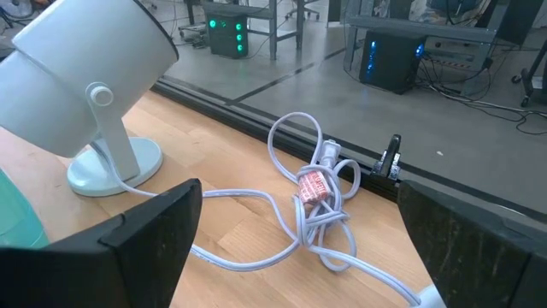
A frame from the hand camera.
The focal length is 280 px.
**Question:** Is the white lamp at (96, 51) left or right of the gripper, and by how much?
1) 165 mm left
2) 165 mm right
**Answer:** 1)

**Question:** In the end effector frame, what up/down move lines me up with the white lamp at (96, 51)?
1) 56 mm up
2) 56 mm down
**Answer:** 1)

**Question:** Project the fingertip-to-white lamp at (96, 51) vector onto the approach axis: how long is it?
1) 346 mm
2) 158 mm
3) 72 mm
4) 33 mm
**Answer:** 2)

